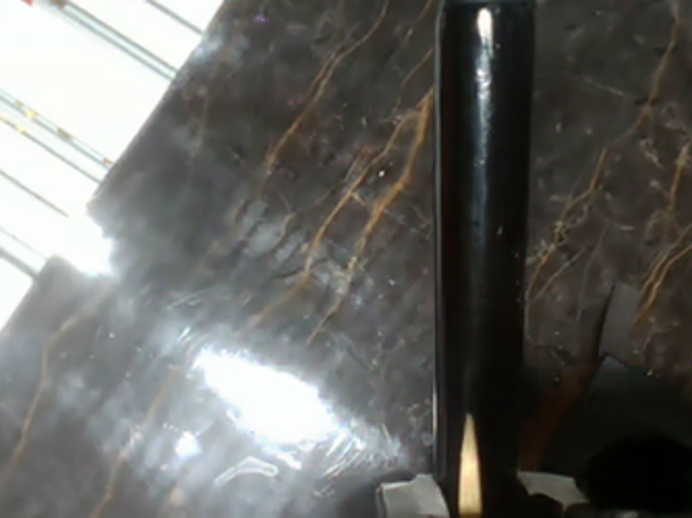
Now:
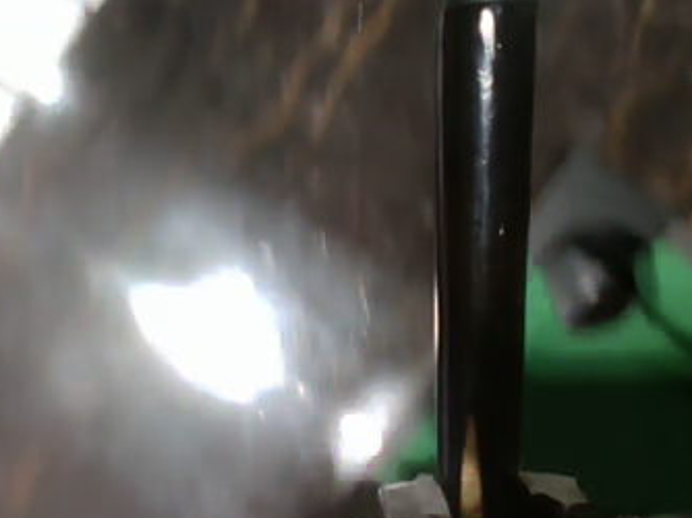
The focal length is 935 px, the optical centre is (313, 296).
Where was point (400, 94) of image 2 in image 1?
[425, 257]
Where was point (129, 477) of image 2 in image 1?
out of view
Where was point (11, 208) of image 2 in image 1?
[27, 382]
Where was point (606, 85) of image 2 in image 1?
[640, 245]
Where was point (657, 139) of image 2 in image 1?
out of view
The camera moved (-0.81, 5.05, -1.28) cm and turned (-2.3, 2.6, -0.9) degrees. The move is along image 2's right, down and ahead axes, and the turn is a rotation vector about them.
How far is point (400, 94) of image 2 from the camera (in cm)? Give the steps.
In image 1: (425, 257)
Lens distortion: small
Corrected for the turn = (425, 257) rotated by (2.3, -2.6, 0.9) degrees = (383, 221)
Disparity in y = 221 - 94 = 127 px
Pixels from centre = 221 - 296 = -75 px
Depth = (focal length × move down - pixels from centre × move ahead) / disparity = (935 × 5.05 - (-75) × (-1.28)) / 127 = (4721.75 - 96) / 127 = 4625.75 / 127 = 36.4 cm
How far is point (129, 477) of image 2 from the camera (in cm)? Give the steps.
In image 1: out of view, so can't triangulate
Depth by eye ≈ 35.6 cm
